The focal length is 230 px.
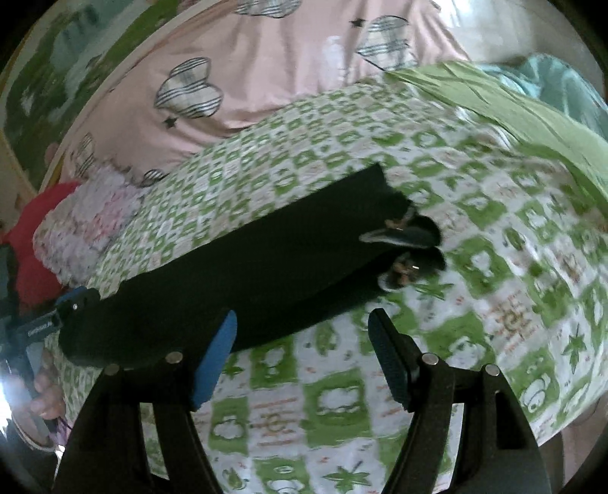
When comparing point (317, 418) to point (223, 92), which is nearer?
point (317, 418)

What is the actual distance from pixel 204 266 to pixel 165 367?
19.0 cm

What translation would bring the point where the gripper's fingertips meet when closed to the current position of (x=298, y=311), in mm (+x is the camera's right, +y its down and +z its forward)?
(-4, 8, 38)

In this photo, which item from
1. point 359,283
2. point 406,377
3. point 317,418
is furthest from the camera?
point 359,283

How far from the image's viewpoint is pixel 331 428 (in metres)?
0.11

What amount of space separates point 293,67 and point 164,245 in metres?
0.54

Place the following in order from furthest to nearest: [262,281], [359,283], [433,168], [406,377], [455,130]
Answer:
[455,130], [433,168], [262,281], [359,283], [406,377]

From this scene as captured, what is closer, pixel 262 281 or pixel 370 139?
pixel 262 281

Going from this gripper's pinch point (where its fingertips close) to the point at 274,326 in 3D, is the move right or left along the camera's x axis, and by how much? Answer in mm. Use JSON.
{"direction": "left", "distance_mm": 22}

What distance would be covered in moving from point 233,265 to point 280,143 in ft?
1.08

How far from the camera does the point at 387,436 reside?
0.09 m

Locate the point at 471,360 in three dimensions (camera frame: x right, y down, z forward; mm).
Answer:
(98, 64, 97)

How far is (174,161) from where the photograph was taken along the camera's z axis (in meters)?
0.60

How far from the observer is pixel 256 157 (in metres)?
0.46

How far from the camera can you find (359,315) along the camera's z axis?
0.498ft

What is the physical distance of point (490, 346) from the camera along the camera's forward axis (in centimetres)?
9.6

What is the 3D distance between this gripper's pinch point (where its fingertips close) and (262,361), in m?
0.06

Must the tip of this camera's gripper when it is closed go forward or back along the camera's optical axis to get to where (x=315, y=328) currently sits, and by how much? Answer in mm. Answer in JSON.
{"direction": "forward", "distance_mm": 30}

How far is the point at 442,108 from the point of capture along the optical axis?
0.29 m

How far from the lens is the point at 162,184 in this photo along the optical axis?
585 millimetres

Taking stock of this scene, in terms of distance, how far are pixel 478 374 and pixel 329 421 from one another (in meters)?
0.09

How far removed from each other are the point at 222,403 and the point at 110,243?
669 millimetres

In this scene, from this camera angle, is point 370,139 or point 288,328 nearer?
point 288,328

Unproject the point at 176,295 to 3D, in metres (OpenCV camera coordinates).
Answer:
(-0.143, 0.052, 0.236)

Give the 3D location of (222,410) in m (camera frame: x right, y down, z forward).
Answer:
(-0.061, 0.124, 0.143)

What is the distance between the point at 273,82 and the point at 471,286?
62.6cm

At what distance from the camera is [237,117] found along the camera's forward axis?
1.752 feet
